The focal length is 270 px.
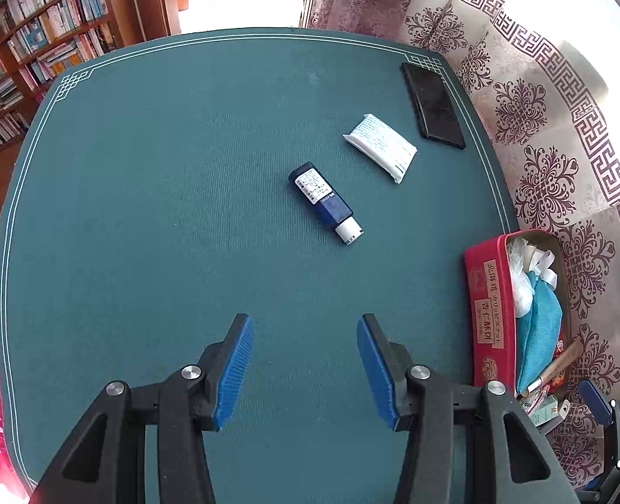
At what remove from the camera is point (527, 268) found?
0.252m

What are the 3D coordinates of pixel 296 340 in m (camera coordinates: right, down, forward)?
(-0.013, 0.085, 0.249)

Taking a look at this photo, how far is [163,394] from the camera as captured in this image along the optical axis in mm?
62

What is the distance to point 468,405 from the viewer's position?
6.2 centimetres

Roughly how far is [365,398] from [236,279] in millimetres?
178

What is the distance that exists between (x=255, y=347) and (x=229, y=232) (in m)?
0.117

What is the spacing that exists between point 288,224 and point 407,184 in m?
0.158

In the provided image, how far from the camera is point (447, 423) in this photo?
0.053 m

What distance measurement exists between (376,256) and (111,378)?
1.045 feet

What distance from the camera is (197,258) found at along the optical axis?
253 millimetres

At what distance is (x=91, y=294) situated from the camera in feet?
0.732

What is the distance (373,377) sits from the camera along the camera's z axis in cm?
8.8

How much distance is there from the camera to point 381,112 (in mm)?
334

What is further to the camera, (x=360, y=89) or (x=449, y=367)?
(x=360, y=89)

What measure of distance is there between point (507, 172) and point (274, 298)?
0.411 meters

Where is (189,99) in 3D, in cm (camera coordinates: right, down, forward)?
(-16.2, -20.9, 29.8)

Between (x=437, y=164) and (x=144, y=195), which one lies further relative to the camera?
(x=437, y=164)

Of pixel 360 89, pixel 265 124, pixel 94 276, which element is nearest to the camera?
pixel 94 276

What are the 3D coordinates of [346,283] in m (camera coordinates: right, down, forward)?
(0.037, 0.032, 0.270)

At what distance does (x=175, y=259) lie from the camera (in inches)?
9.83

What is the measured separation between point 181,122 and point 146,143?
0.170 feet

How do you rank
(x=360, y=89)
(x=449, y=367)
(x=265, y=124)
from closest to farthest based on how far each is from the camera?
(x=449, y=367), (x=265, y=124), (x=360, y=89)
